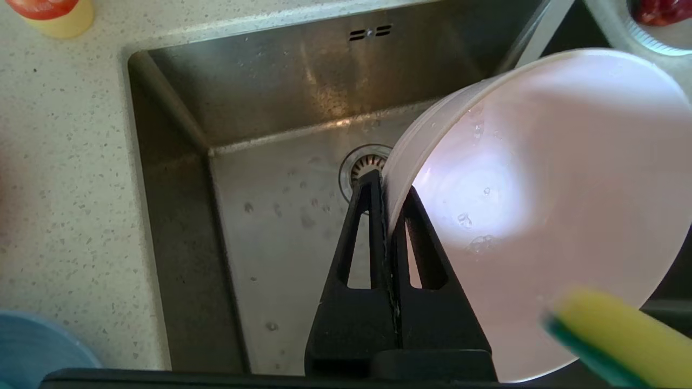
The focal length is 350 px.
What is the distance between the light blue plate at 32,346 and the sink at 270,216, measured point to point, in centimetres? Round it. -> Roughly 28 centimetres.
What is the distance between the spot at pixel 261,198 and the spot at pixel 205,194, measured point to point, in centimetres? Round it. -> Roughly 8 centimetres.
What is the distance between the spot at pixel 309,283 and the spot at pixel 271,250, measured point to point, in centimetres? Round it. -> Roughly 7 centimetres.
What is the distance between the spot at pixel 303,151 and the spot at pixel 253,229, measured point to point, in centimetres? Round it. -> Roughly 13 centimetres.
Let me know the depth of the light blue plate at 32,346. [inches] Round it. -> Roughly 10 inches.
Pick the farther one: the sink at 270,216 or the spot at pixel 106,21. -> The sink at 270,216.
